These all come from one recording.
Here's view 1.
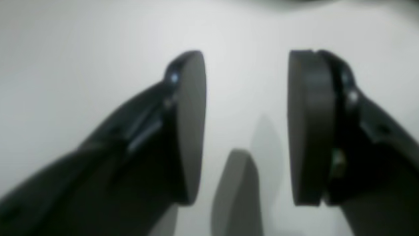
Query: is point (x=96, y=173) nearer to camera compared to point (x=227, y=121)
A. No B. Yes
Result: B
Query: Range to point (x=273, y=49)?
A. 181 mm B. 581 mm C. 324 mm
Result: A
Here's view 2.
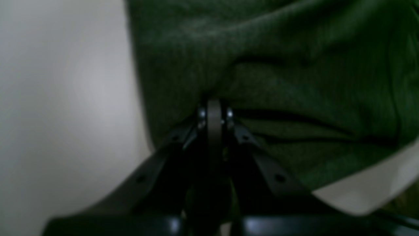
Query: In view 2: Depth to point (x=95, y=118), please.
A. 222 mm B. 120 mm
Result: B
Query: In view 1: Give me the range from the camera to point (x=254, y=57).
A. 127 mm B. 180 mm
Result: B
